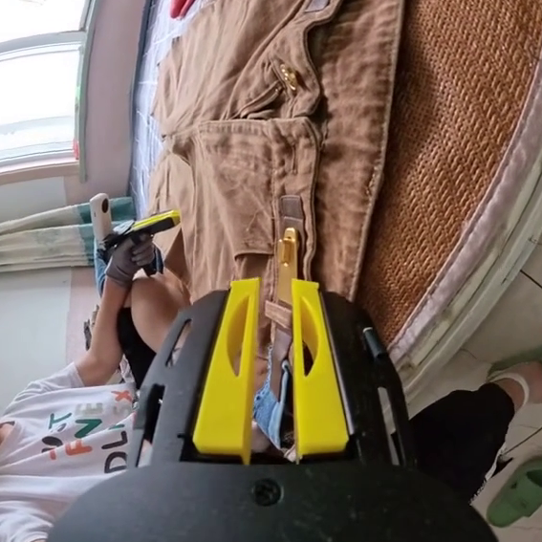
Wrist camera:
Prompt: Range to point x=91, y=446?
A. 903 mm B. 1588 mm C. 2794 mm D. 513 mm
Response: D

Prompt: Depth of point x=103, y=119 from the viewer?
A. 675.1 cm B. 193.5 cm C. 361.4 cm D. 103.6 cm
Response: B

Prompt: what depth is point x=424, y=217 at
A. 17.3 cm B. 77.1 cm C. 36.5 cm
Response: A

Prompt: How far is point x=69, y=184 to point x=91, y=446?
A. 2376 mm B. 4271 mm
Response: A

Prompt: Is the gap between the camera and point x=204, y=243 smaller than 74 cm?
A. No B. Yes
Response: B

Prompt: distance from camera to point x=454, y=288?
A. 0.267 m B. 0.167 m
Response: B

